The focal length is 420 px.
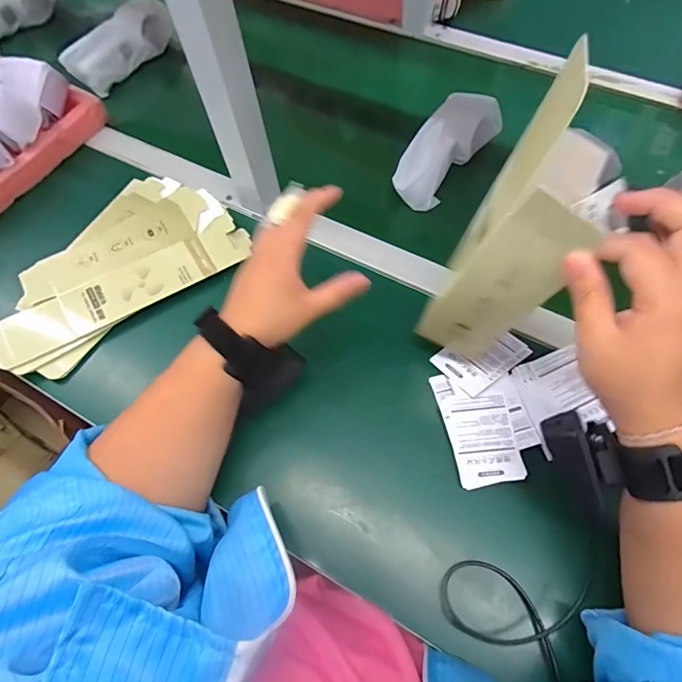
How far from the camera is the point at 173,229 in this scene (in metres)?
0.514

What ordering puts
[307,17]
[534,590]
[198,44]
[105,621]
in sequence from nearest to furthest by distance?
1. [105,621]
2. [534,590]
3. [198,44]
4. [307,17]

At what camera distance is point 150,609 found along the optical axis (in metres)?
0.178

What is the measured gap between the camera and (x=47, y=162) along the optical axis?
591 millimetres

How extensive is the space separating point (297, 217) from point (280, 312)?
0.075m

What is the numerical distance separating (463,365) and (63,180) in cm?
59.6

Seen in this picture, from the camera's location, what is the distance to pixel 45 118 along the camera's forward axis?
588 millimetres

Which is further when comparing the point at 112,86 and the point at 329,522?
the point at 112,86

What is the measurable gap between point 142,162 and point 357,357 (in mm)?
413

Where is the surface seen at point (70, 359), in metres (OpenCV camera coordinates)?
(-0.284, 0.022, 0.455)

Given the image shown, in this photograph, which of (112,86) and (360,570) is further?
(112,86)

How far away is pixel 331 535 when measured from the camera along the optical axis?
0.360m

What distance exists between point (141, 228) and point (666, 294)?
1.700 feet

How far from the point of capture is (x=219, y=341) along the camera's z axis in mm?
340

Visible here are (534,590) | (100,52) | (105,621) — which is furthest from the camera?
(100,52)

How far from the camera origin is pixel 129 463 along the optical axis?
335 mm

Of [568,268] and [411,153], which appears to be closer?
[568,268]

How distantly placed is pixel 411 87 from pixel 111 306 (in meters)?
0.635

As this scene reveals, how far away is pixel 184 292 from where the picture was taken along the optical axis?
0.482 metres

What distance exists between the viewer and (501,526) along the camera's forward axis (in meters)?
0.362

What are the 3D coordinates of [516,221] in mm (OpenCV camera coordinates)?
(110, -73, 261)

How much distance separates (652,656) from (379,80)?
0.879 meters

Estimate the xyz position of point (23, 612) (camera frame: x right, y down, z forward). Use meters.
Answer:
(-0.156, 0.135, 0.206)
